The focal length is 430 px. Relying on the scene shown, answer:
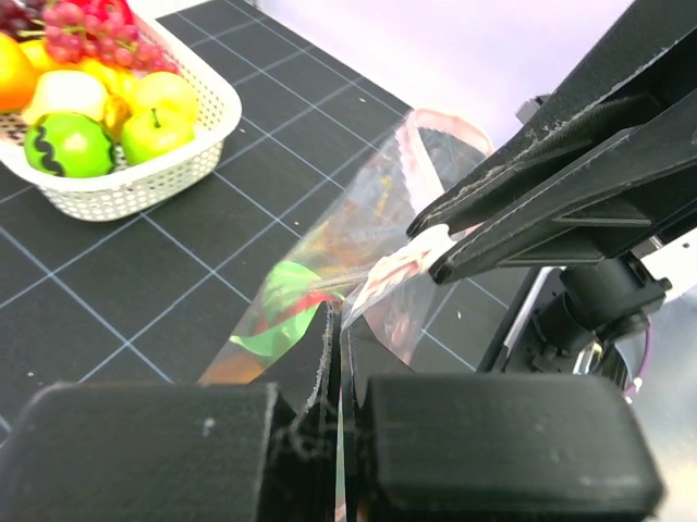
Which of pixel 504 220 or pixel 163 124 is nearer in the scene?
pixel 504 220

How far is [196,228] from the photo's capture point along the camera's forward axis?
48.2 centimetres

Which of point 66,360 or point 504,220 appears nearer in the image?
point 504,220

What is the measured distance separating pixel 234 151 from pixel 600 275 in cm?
45.0

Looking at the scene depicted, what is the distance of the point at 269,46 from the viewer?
71.5 cm

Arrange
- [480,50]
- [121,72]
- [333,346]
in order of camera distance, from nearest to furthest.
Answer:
1. [333,346]
2. [121,72]
3. [480,50]

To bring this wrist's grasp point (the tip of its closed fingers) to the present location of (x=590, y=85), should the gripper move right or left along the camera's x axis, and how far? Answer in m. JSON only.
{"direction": "right", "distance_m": 0.072}

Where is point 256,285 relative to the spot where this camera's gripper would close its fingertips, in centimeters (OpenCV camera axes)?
(-9.7, 0.6, 31.1)

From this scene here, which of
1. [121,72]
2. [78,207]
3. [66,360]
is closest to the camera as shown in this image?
[66,360]

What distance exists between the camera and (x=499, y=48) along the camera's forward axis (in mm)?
632

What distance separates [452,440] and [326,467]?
35 millimetres

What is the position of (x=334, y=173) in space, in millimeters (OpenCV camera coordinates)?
(-20, -123, 584)

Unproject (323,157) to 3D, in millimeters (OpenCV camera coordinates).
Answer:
(-36, -148, 597)

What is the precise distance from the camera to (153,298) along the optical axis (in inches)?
16.71

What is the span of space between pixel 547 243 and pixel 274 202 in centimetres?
41.9

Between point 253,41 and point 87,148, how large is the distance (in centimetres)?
40.3

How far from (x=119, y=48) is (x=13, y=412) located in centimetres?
39.6

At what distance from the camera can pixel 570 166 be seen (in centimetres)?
11.9

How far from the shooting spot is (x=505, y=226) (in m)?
0.122

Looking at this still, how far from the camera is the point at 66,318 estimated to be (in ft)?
1.293

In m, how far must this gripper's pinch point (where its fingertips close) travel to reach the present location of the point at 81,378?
0.329

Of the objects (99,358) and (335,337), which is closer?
(335,337)

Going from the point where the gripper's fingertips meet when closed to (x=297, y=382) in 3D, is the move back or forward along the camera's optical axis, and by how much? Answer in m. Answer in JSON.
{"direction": "back", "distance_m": 0.068}

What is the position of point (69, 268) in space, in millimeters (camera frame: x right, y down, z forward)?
(-279, 5, 421)

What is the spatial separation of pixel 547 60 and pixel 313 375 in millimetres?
673

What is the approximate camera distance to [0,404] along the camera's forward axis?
1.131 ft

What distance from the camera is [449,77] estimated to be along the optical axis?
70.2 cm
